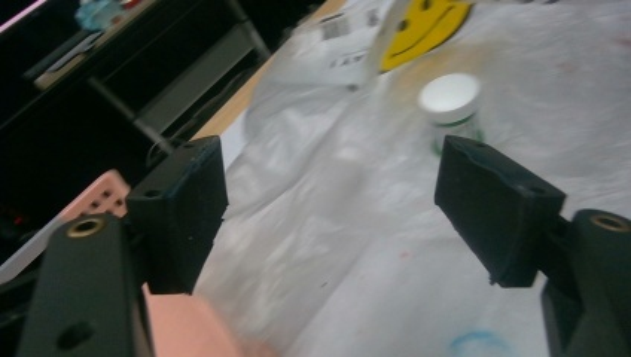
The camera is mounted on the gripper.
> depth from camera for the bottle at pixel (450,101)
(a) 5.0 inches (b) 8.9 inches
b
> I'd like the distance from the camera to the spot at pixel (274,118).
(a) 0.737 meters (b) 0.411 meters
b
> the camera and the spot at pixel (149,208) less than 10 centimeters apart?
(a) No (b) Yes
b
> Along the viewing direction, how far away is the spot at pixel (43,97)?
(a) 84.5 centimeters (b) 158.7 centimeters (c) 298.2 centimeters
a
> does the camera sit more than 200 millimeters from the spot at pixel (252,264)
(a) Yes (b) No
a
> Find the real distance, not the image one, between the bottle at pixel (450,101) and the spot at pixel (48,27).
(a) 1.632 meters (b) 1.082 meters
a
